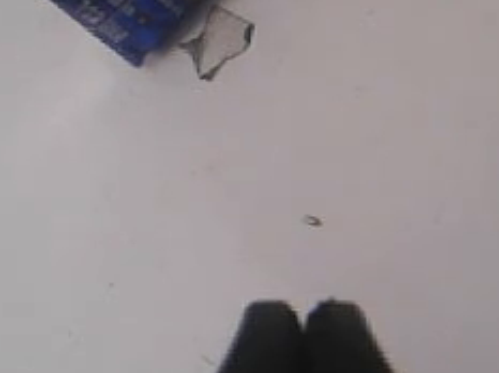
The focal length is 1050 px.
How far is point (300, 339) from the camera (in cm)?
10.5
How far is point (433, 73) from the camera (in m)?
0.245
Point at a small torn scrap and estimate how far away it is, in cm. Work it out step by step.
Position in the image: (228, 37)
Opposite edges: (195, 68), (239, 18)
Apparent size = √((239 − 195)² + (68 − 18)²) = 67 px
Actual size ≈ 1.8 cm
Depth = focal length × actual size ÷ apparent size = 1050 × 1.8 ÷ 67 = 28.2 cm
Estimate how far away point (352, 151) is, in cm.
24.6
